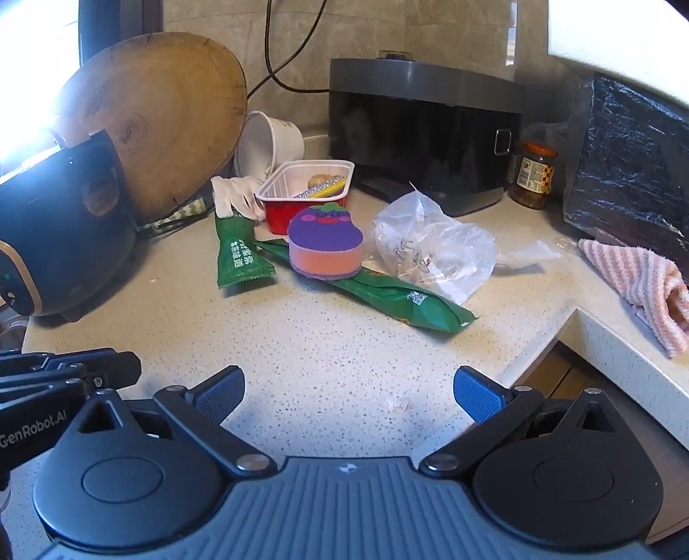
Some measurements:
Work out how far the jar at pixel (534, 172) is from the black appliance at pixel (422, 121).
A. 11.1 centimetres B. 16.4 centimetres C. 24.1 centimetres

C.

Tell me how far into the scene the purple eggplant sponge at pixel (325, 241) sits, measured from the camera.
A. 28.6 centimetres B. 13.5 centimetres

A.

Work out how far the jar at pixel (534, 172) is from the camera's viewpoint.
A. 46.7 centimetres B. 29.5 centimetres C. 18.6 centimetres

A.

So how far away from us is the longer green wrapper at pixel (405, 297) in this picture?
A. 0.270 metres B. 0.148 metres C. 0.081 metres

A.

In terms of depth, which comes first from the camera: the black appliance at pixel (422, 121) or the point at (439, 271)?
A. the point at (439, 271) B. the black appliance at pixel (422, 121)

A.

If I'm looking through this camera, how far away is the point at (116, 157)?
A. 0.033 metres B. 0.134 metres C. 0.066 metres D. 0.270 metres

D.

